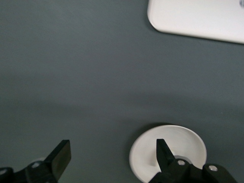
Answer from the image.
How much further from the camera does the plate @ [186, 143] appear to be than the point at [69, 153]? Tell me briefly. Answer: The plate @ [186, 143] sits 252 mm further back.
depth from camera for the point at [118, 77]
Tell me briefly. Answer: 363 mm or so.
Estimate the camera's range to the point at [72, 102]. Tell me briefly. Answer: Around 383 mm.
Tell me the distance from the viewpoint to the point at [111, 84]. Tell me briefly. Answer: About 368 mm from the camera.
Calculate the distance from the point at [72, 102] to the plate @ [186, 143]. Tell me briefly. Answer: Around 328 mm, point to point.
If I'm looking through this camera, how far away is the point at [72, 96]? Tell me briefly. Answer: Around 379 mm.
What's the distance from my viewpoint to the point at [17, 50]? Tell me briefly. Answer: The depth is 353 mm.
distance camera the point at [225, 10]
Tell me briefly. Answer: Approximately 315 mm.
